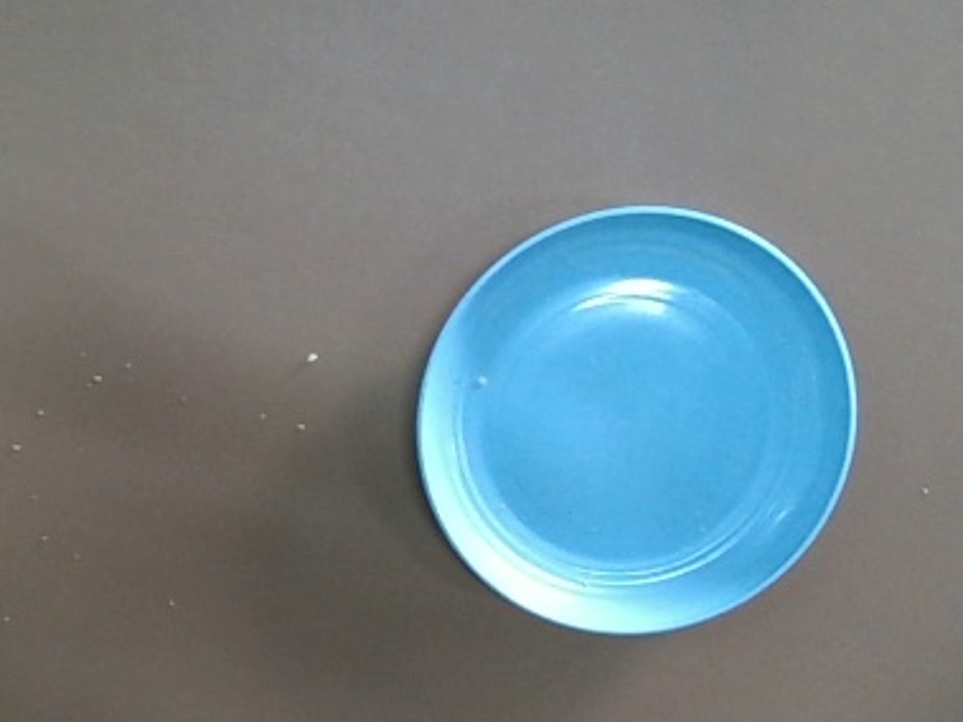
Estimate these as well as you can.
### To pick up the blue plate @ [639, 415], how wide is it across?
(A) 36 centimeters (B) 20 centimeters (C) 11 centimeters (D) 65 centimeters
B

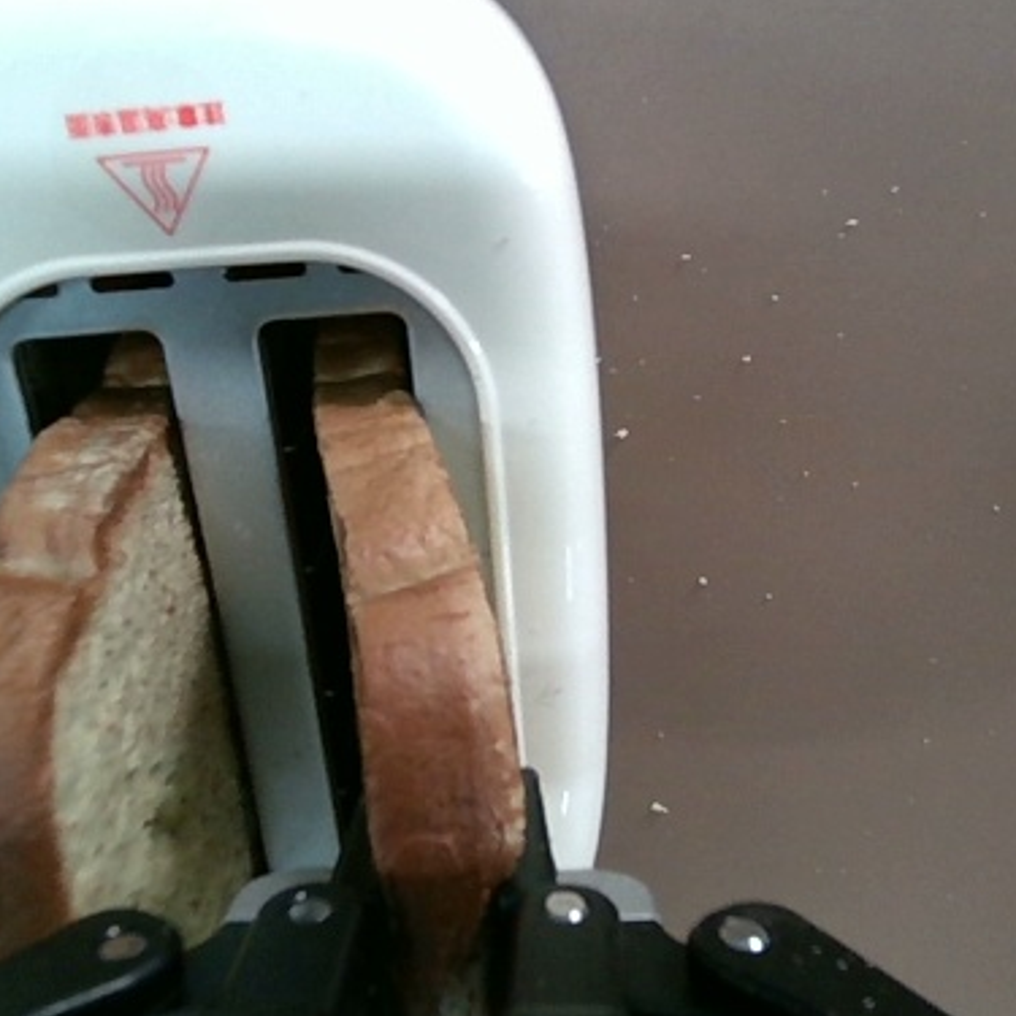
### To pick up the bread slice @ [442, 781], how wide is it across?
(A) 4 centimeters (B) 2 centimeters
B

